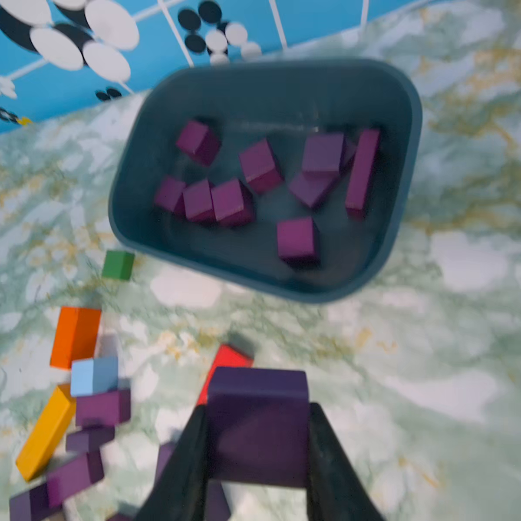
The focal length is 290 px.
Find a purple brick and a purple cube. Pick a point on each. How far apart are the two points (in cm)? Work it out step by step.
Purple brick: pixel (257, 400), depth ≈ 8.3 cm
Purple cube: pixel (257, 159), depth ≈ 25.6 cm
Difference across the image ≈ 11.7 cm
Depth difference = 25.6 - 8.3 = 17.3 cm
Distance = sqrt(difference across the image^2 + depth difference^2) = sqrt(11.7^2 + 17.3^2) = 20.9 cm
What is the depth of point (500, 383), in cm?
18.8
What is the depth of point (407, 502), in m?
0.192
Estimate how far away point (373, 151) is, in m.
0.218
